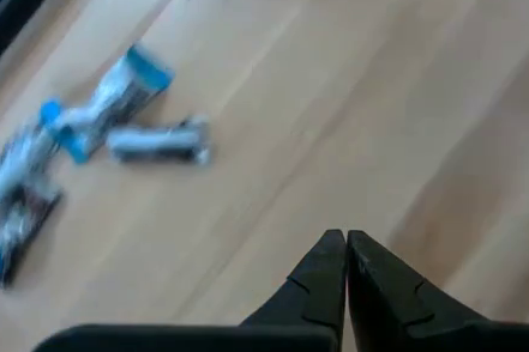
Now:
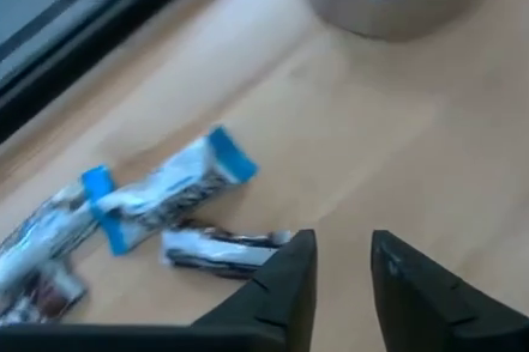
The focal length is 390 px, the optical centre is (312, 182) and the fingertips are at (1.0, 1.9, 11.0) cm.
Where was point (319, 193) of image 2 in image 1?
[222, 82]
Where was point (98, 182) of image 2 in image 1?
[50, 110]
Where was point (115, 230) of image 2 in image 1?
[72, 143]
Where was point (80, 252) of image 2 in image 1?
[52, 164]
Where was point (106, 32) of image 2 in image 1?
out of view
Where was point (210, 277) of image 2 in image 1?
[152, 165]
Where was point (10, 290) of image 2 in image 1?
[2, 203]
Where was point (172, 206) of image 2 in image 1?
[107, 118]
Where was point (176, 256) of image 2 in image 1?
[121, 153]
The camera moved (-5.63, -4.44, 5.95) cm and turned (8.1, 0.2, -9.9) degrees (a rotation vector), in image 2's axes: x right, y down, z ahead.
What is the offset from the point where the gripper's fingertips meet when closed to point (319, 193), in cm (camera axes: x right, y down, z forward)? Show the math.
In image 1: (222, 82)
Lens distortion: small
With the camera's turn undone = (222, 82) rotated by (-8.1, -0.2, 9.9) degrees = (236, 125)
Shift in x = 236 − 319 = -83 px
Pixels from centre = 236 − 312 = -76 px
Depth = (focal length × move right − pixels from centre × move ahead) ÷ shift = (390 × (-5.63) − (-76) × 5.95) ÷ (-83) = (-2195.7 − (-452.2)) ÷ (-83) = -1743.5 ÷ (-83) = 21.0 cm
Right of the camera = (x − centre x) × depth ÷ focal length = (319 − 312) × 21.0 ÷ 390 = 0.4 cm
Down from the camera = (y − centre y) × depth ÷ focal length = (193 − 182) × 21.0 ÷ 390 = 0.6 cm
From the fingertips = (right, down, depth) − fingertips = (0.4, 0.6, 21.0) − (1.0, 1.9, 11.0) = (-0.6, -1.3, 10.0) cm
Between the fingers? no
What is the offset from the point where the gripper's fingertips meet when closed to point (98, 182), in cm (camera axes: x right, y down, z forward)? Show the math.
In image 1: (50, 110)
Lens distortion: small
With the camera's turn undone = (50, 110) rotated by (-8.1, -0.2, 9.9) degrees = (66, 123)
Shift in y = 123 − 182 = -59 px
Pixels from centre = 123 − 182 = -59 px
Depth = (focal length × move down − pixels from centre × move ahead) ÷ shift = (390 × (-4.44) − (-59) × 5.95) ÷ (-59) = (-1731.6 − (-351.05)) ÷ (-59) = -1380.55 ÷ (-59) = 23.4 cm
Right of the camera = (x − centre x) × depth ÷ focal length = (98 − 312) × 23.4 ÷ 390 = -12.8 cm
Down from the camera = (y − centre y) × depth ÷ focal length = (182 − 182) × 23.4 ÷ 390 = 0.0 cm
From the fingertips = (right, down, depth) − fingertips = (-12.8, 0.0, 23.4) − (1.0, 1.9, 11.0) = (-13.8, -1.9, 12.4) cm
Between the fingers? no
